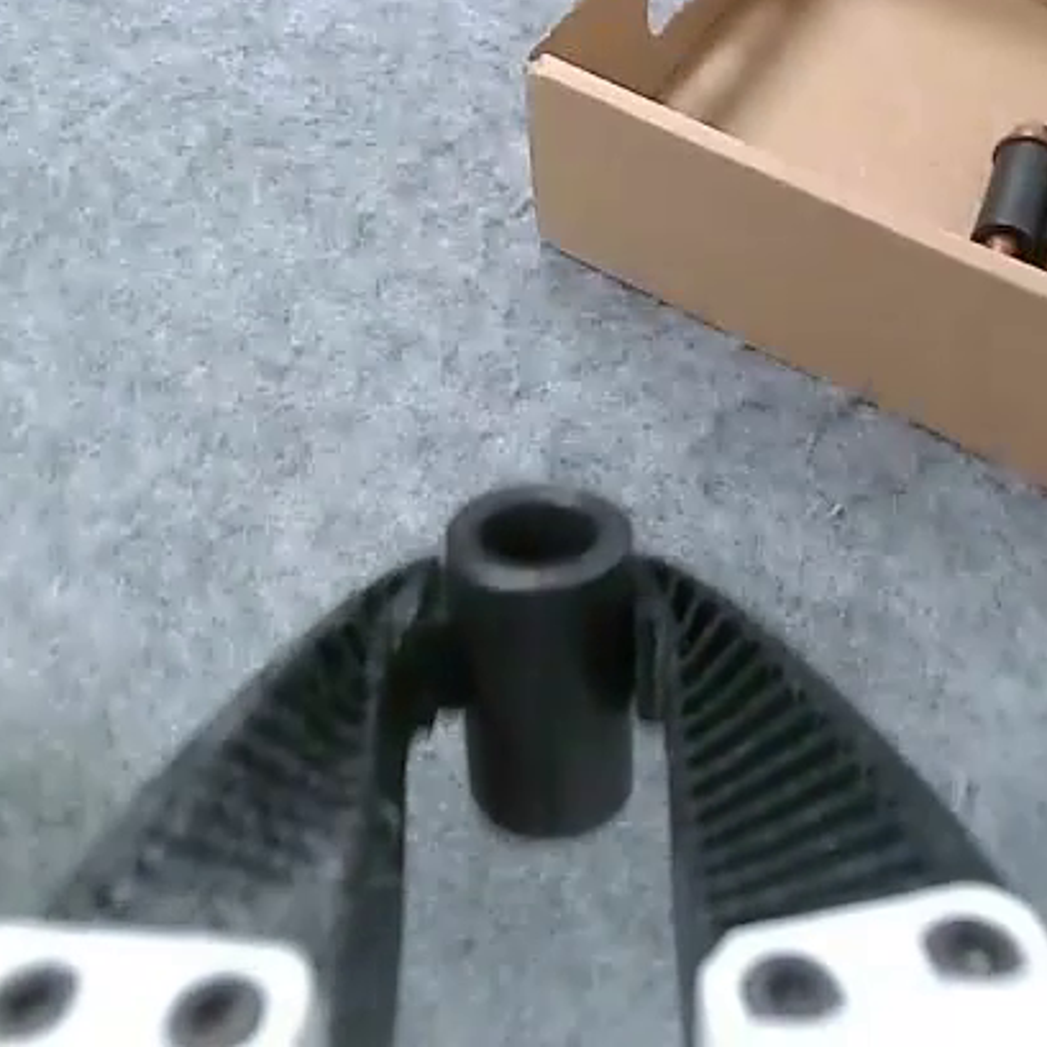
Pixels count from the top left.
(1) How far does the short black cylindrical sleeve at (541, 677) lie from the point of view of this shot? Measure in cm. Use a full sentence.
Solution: The estimated depth of the short black cylindrical sleeve at (541, 677) from the camera is 12.1 cm.
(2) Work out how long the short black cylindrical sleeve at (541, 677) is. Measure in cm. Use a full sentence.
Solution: The actual length of the short black cylindrical sleeve at (541, 677) is close to 3.9 cm.
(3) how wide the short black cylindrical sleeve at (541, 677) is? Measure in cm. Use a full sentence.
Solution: Width-wise, the short black cylindrical sleeve at (541, 677) comes in at 1.9 cm.
